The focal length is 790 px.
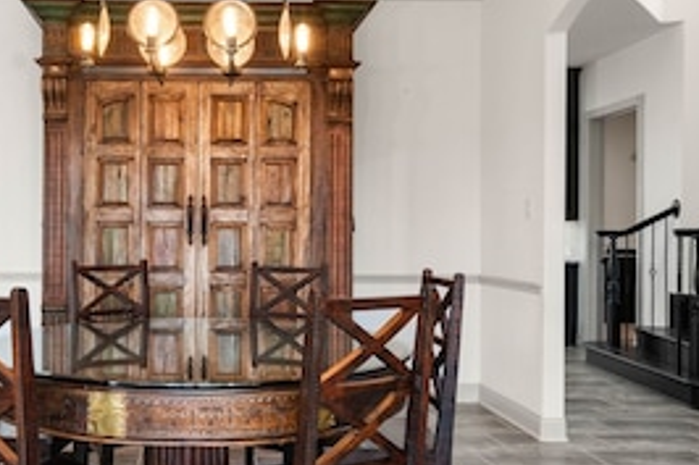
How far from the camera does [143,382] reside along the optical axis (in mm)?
1802

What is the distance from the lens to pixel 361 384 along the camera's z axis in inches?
74.9

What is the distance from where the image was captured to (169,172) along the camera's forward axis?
15.7 feet

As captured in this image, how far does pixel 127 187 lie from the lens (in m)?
4.73

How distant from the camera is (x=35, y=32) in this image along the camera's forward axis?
16.6 feet

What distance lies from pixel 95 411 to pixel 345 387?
600 millimetres

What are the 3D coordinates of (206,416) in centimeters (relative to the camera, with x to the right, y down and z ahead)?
(-34, 44, 184)

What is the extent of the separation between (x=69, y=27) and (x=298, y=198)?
176cm

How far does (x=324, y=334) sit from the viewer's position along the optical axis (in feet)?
5.74

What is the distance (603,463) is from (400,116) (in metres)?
2.54

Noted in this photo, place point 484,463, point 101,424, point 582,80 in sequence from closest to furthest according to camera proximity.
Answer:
1. point 101,424
2. point 484,463
3. point 582,80

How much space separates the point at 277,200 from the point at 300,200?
145 mm

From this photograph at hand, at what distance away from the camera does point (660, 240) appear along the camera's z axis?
7631 mm

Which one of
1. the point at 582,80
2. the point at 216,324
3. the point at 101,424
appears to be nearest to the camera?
the point at 101,424

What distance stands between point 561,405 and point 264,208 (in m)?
2.01

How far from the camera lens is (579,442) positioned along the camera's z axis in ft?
15.1

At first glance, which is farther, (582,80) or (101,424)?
(582,80)

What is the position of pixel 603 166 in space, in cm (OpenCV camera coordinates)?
(260, -68, 925)

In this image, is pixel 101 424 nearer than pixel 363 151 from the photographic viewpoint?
Yes

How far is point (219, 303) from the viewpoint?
4821mm

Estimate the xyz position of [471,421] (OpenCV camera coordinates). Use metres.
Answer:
(0.70, 1.15, 4.99)

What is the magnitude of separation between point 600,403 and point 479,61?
2438 millimetres

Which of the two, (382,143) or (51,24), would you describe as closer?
(51,24)
